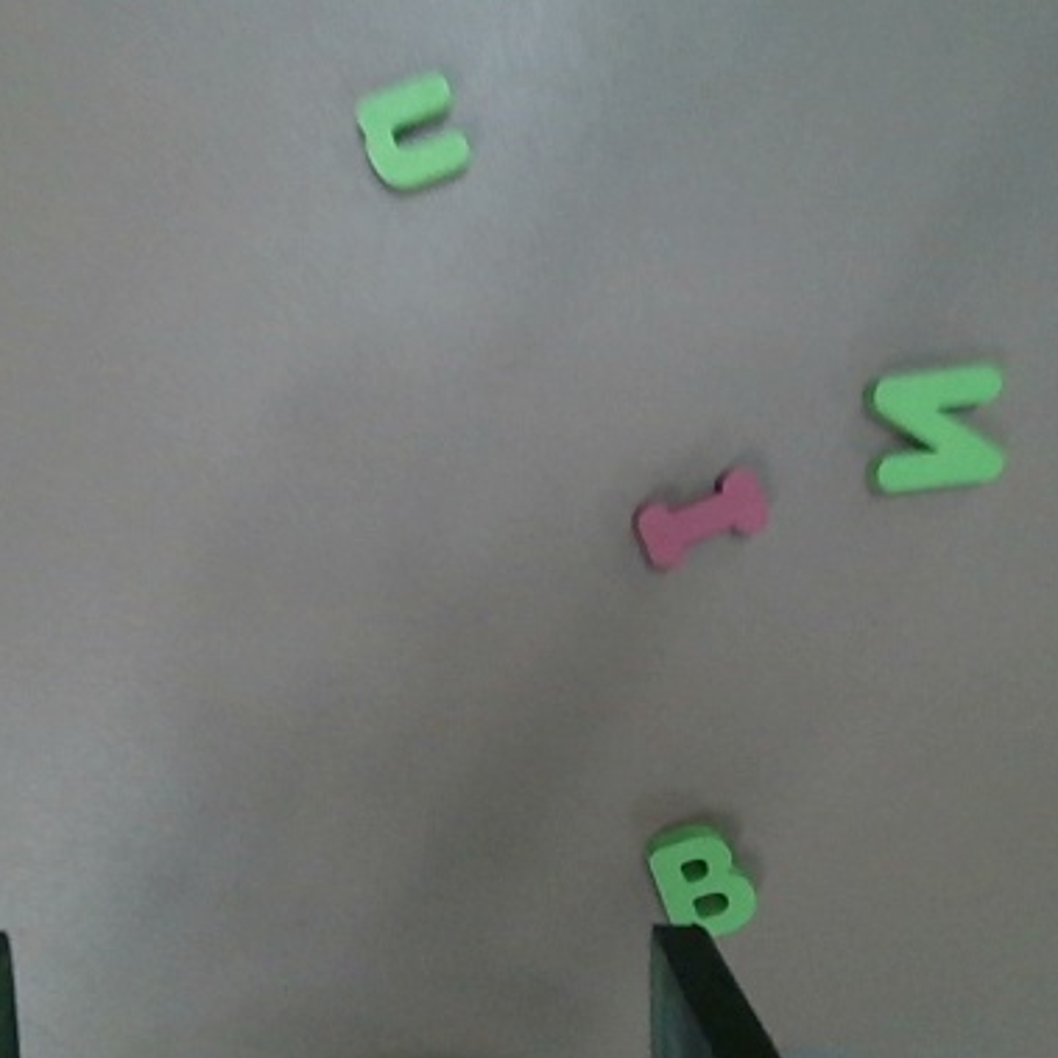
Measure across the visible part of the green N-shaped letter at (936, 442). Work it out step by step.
Real size: about 3.0 cm
Edges: (934, 368), (938, 485)
Size in the image = sqrt((938 - 934)^2 + (485 - 368)^2) = 117 px
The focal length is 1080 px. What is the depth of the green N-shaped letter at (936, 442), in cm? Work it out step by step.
Depth = focal length * real size / size in the image = 1080 * 3.0 / 117 = 27.7 cm
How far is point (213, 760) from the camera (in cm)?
31.0
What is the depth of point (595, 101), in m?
0.269
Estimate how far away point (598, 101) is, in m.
0.269
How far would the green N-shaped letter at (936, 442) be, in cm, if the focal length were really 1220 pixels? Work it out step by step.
Depth = focal length * real size / size in the image = 1220 * 3.0 / 117 = 31.3 cm
